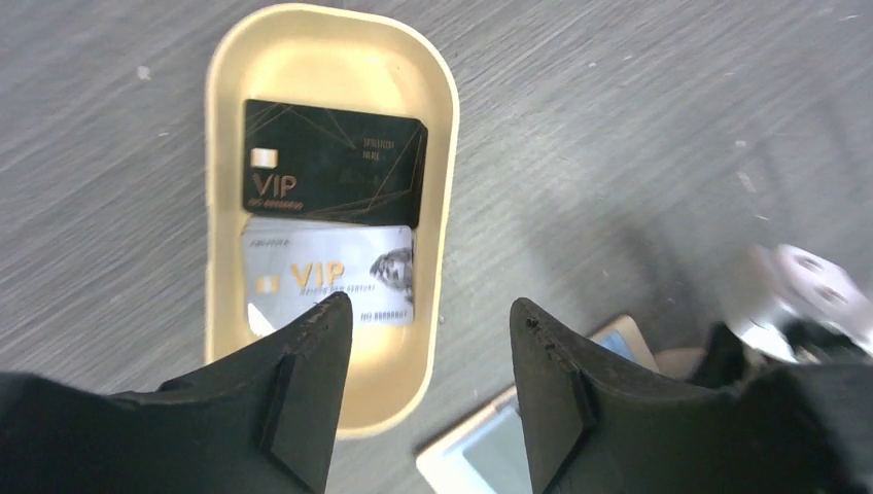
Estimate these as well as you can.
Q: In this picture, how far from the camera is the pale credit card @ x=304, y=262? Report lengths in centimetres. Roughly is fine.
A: 23 centimetres.
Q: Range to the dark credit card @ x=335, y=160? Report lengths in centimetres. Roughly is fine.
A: 22 centimetres.
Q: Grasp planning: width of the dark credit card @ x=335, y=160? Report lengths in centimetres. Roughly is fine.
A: 5 centimetres.
